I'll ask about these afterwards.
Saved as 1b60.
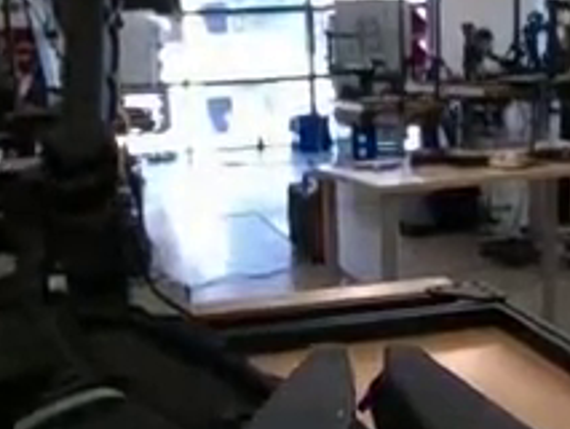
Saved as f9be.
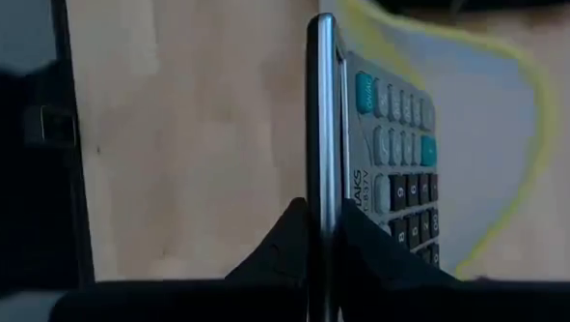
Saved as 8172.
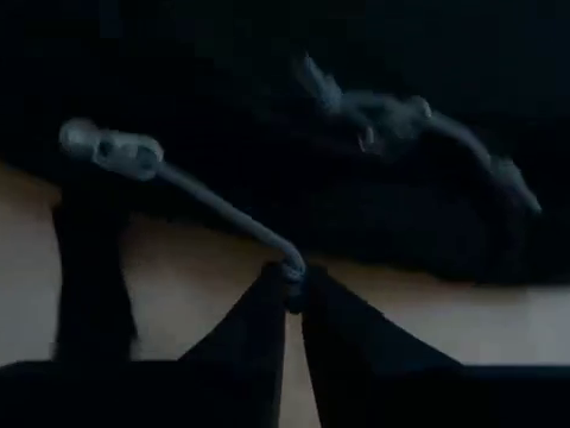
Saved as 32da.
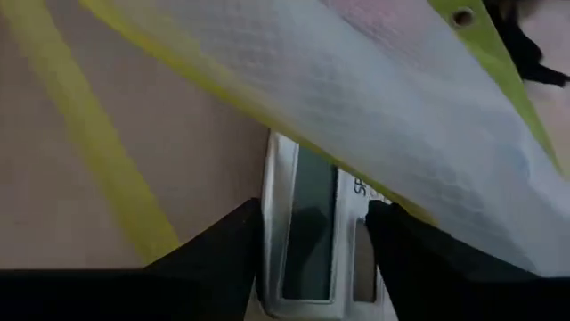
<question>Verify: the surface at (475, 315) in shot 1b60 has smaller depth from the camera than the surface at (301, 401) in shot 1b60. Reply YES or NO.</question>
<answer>NO</answer>
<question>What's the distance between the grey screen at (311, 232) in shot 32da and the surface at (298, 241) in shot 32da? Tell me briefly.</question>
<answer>Straight line: 0.2 inches.</answer>
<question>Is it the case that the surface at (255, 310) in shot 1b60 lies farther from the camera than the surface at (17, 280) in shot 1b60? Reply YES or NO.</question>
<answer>YES</answer>
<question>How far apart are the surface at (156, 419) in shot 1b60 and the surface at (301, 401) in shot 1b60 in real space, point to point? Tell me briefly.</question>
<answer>Best guess: 14.4 inches.</answer>
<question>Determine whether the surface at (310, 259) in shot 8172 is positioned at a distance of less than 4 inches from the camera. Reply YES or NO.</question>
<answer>NO</answer>
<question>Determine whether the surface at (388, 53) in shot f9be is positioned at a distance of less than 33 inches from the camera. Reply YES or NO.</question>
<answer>YES</answer>
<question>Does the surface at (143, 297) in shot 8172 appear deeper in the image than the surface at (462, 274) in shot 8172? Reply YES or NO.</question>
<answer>NO</answer>
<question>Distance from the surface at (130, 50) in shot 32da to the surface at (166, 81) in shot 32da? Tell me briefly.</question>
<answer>Roughly 0.9 inches.</answer>
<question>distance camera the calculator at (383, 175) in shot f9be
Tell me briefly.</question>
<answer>The calculator at (383, 175) in shot f9be sits about 4.9 inches away.</answer>
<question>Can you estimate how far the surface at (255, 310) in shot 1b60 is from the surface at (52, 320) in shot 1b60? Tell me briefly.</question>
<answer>About 13.5 inches apart.</answer>
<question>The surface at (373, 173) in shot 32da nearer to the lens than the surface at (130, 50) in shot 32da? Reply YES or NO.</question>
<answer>YES</answer>
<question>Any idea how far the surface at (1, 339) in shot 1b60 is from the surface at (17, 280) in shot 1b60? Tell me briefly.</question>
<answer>They're about 1.8 inches apart.</answer>
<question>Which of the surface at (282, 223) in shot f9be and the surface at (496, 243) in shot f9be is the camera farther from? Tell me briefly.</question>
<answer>The surface at (496, 243) in shot f9be is more distant.</answer>
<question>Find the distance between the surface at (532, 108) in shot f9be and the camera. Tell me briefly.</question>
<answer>Its depth is about 13.4 inches.</answer>
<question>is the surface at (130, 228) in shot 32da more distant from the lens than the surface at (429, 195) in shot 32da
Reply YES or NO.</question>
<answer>YES</answer>
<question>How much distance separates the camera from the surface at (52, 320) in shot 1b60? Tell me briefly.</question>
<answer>The camera is 21.2 inches from the surface at (52, 320) in shot 1b60.</answer>
